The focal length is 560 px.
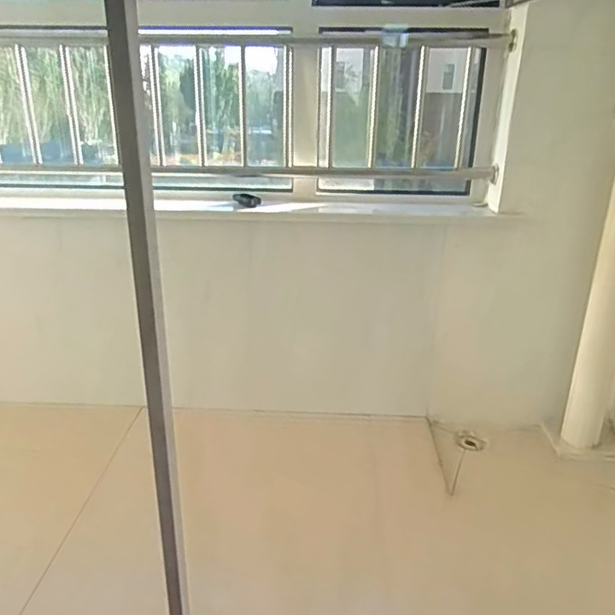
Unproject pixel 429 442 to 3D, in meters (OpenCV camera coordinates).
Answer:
(0.383, 0.424, 1.756)

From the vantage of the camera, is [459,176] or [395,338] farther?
[395,338]

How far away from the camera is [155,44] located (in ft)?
4.962

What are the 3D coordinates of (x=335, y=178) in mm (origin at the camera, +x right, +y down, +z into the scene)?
(88, -412, 1776)

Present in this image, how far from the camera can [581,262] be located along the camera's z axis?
1.661m

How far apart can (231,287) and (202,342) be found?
209 mm

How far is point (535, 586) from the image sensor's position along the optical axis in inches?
54.91

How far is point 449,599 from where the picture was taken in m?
1.333

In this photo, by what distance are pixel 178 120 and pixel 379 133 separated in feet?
2.036

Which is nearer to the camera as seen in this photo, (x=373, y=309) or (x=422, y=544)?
(x=422, y=544)

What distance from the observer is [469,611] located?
131.6 centimetres

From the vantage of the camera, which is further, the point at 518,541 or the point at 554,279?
the point at 554,279

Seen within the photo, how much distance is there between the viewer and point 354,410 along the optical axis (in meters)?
1.973

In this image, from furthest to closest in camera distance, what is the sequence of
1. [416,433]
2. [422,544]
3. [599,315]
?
1. [416,433]
2. [599,315]
3. [422,544]

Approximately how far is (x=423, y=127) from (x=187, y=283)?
86.9cm

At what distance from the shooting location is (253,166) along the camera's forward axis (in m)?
1.734

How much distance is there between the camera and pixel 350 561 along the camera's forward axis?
1.451 metres

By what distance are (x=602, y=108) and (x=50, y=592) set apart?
1858mm

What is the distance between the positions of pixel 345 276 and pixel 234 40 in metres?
0.791

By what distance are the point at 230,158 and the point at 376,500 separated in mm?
1107

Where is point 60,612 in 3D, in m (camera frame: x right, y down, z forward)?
(-0.600, 0.741, 1.353)

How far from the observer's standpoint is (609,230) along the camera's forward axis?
60.58 inches

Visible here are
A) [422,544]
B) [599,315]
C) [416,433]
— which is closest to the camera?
[422,544]
